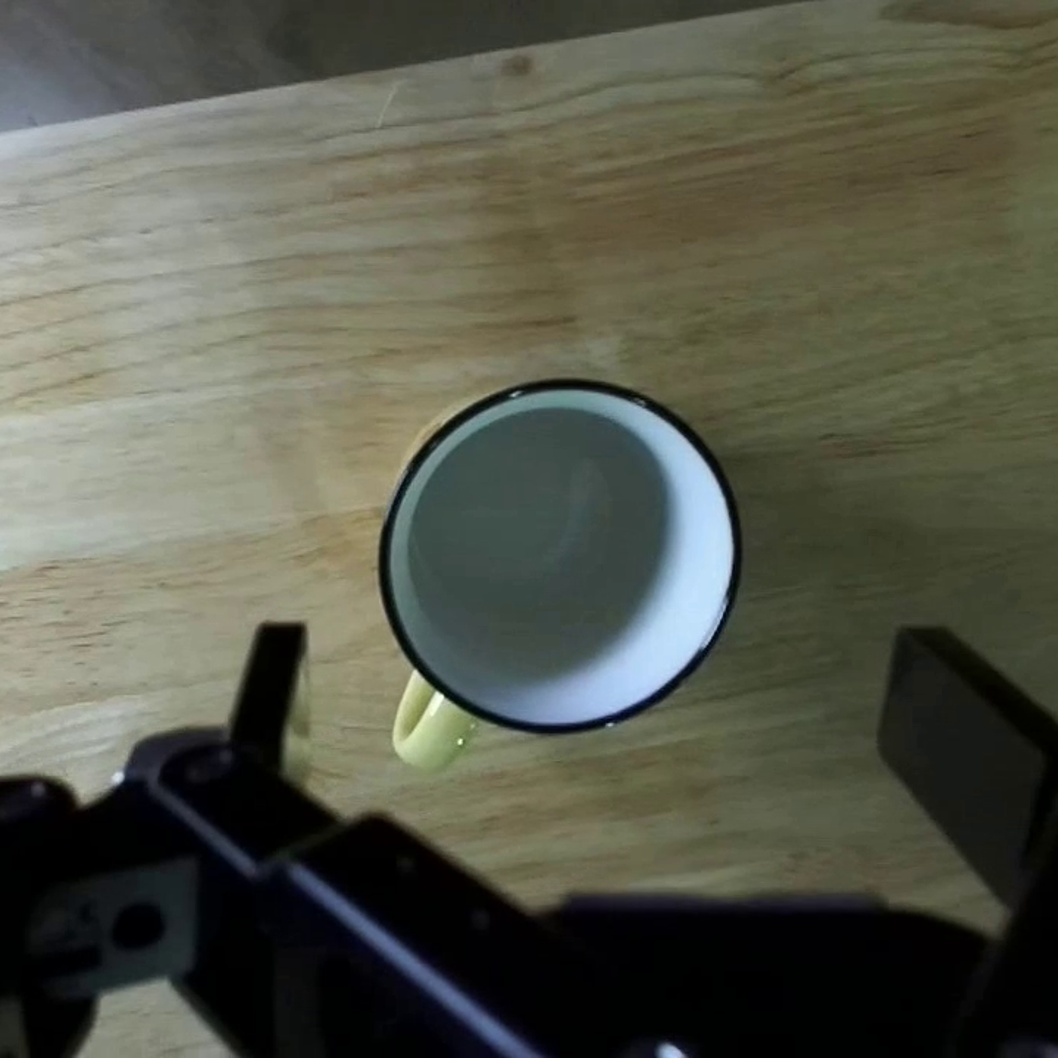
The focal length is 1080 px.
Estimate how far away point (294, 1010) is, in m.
0.10
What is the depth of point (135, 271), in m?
0.35
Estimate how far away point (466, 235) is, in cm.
35.2
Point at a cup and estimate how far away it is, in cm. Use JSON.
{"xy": [562, 534], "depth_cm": 36.9}
